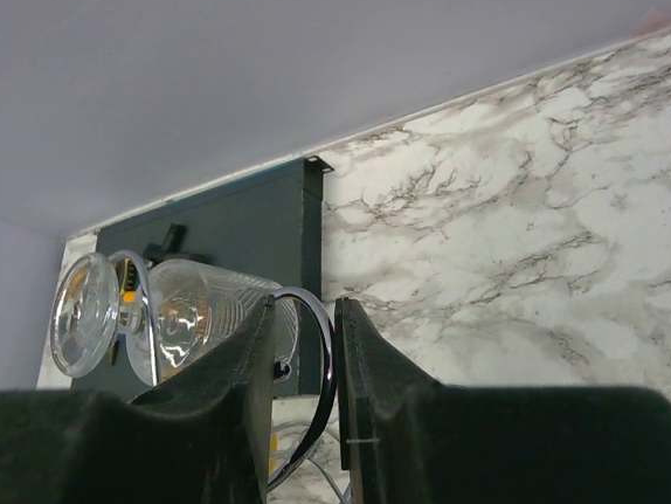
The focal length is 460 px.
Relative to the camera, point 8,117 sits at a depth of 588 millimeters.
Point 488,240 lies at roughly 468 millimeters from the camera.
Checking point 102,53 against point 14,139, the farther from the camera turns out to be point 14,139.
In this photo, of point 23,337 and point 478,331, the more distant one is point 23,337.
